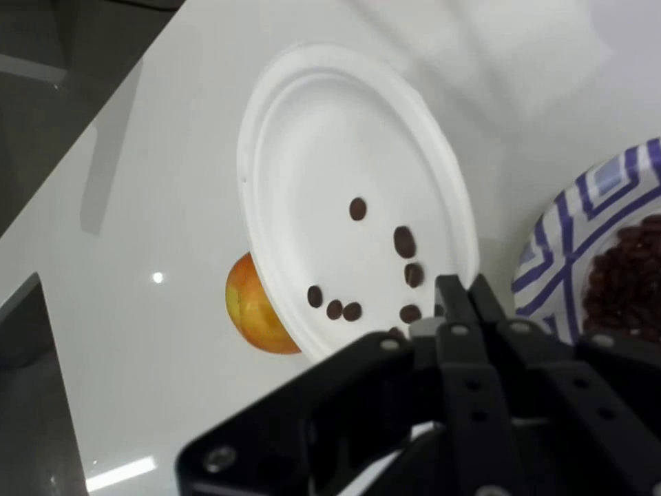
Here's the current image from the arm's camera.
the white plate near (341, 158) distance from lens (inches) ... 8.1
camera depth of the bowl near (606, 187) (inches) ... 8.5
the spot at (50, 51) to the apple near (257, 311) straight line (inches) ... 91.0
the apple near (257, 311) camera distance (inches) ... 12.5
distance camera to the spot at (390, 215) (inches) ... 7.8
